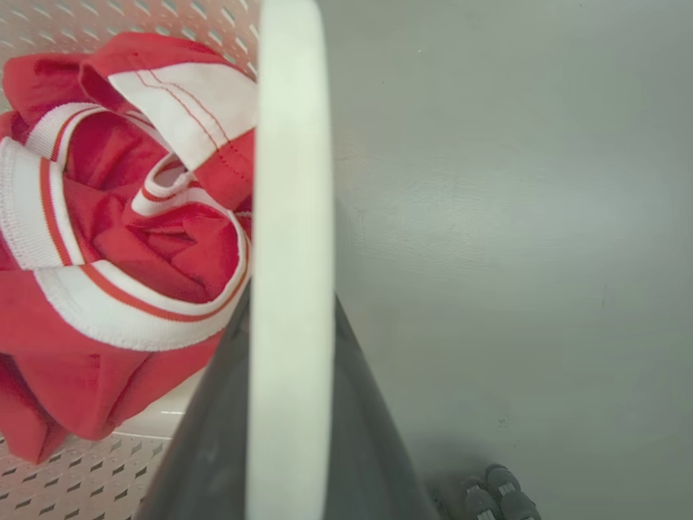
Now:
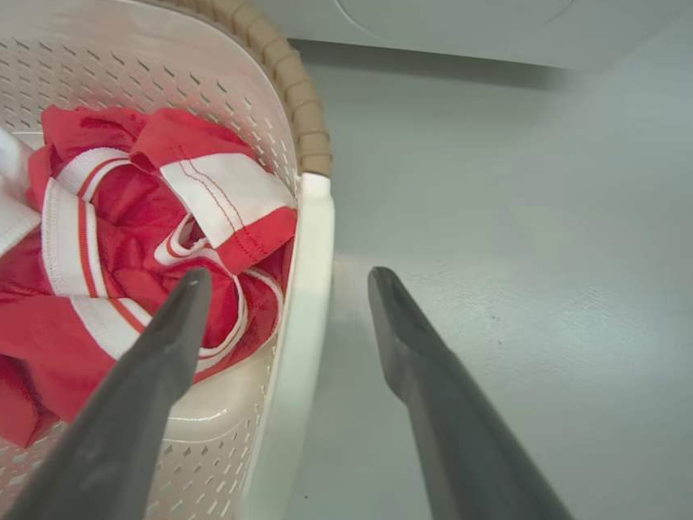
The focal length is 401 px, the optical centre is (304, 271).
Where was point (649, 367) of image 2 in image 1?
[661, 54]
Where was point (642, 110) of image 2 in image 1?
out of view
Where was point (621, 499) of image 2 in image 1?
[650, 171]
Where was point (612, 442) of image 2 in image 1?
[636, 125]
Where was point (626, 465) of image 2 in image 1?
[651, 141]
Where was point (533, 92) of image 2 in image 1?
out of view
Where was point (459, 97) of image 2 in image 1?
out of view
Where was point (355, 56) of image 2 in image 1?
out of view
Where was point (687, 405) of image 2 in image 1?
out of view
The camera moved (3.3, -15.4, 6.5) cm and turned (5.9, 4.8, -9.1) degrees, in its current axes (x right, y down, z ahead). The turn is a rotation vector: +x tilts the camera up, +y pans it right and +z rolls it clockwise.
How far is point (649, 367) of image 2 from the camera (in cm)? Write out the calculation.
Same point in image 1: (661, 54)
Lens distortion: too large to triangulate
Estimated depth: about 26.2 cm
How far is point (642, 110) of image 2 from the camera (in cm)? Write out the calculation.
Same point in image 1: out of view, so can't triangulate
Estimated depth: about 27.6 cm
